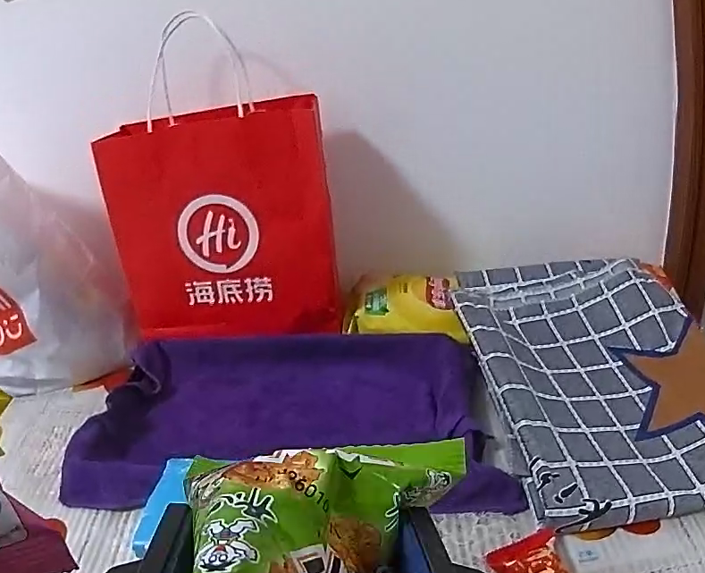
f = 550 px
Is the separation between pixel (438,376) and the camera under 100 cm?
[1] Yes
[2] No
[1]
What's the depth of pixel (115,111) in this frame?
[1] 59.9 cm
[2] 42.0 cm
[1]
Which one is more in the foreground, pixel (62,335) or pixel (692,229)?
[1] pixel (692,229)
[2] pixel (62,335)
[2]
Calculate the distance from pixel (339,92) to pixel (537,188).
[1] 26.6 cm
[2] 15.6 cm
[1]
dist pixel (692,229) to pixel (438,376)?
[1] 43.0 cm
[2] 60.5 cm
[1]
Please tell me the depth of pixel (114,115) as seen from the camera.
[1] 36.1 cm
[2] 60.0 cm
[2]
